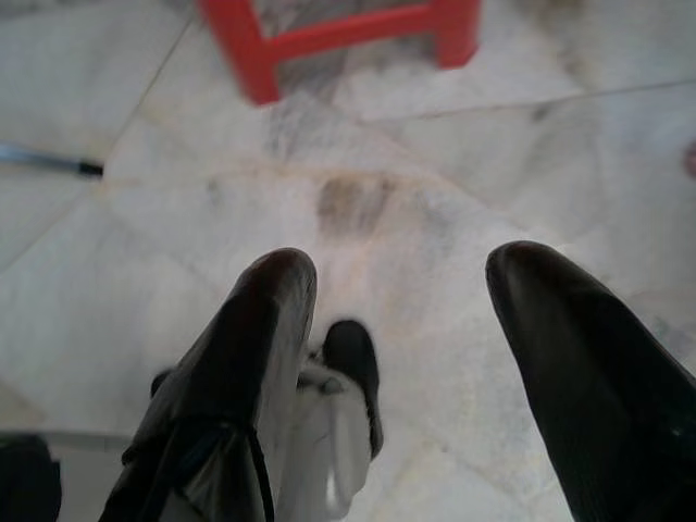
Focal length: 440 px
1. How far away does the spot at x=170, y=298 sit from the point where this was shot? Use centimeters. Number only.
67.0
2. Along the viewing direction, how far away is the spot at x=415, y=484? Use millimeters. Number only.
629
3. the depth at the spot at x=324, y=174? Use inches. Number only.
25.4
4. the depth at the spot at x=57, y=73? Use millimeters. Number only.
748
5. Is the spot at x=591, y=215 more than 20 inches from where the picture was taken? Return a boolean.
True
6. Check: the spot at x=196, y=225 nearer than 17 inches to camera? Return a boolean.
False
